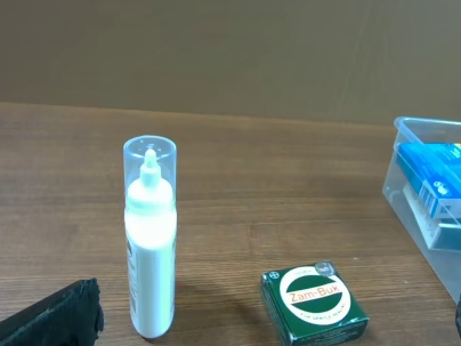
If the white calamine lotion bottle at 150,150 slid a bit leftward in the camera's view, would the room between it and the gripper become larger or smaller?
larger
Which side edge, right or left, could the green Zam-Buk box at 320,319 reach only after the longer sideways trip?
left
